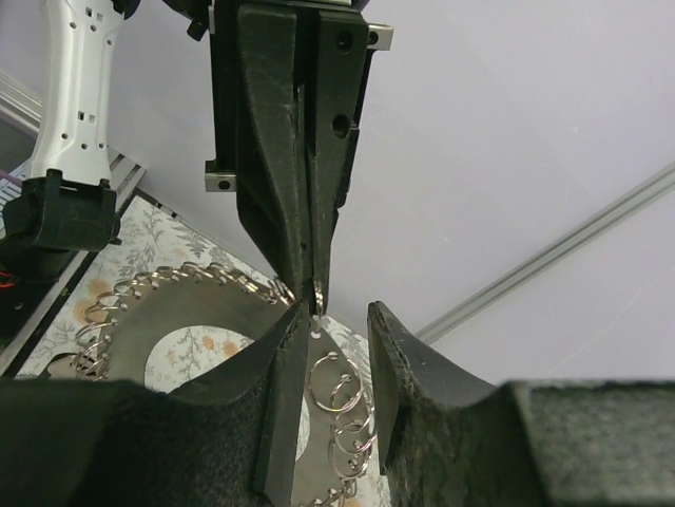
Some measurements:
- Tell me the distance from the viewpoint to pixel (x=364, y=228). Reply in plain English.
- That's 32.8 in.
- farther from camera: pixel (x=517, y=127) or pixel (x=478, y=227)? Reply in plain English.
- That would be pixel (x=478, y=227).
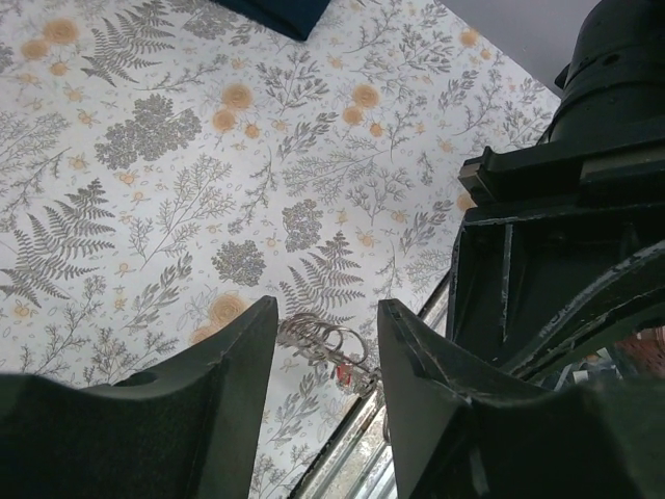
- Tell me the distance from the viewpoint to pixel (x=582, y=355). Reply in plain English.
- That's 5.8 in.
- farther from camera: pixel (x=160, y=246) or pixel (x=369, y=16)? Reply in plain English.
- That would be pixel (x=369, y=16).
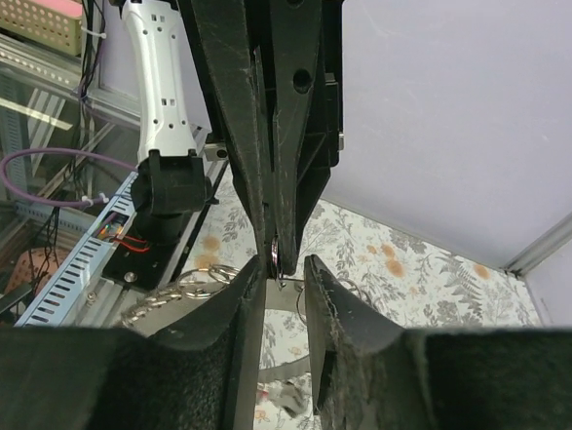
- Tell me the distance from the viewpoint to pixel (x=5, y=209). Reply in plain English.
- That's 19.8 in.
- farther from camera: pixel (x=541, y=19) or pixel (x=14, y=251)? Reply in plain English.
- That would be pixel (x=541, y=19).
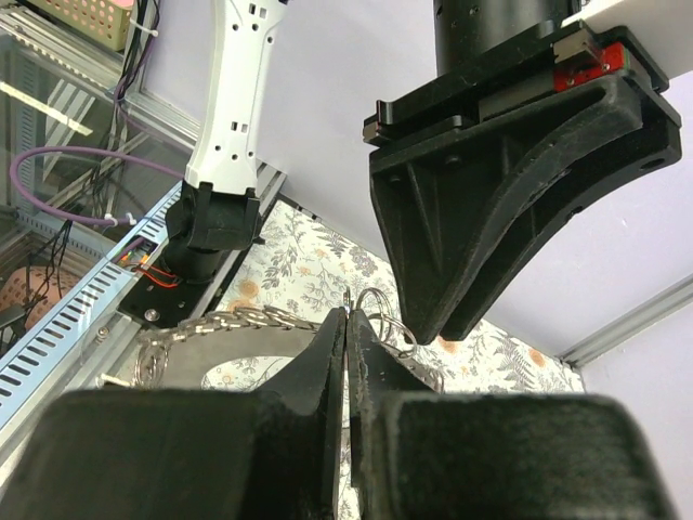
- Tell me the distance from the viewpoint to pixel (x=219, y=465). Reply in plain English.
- That's 1.2 in.
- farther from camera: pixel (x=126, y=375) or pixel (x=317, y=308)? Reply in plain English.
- That would be pixel (x=317, y=308).
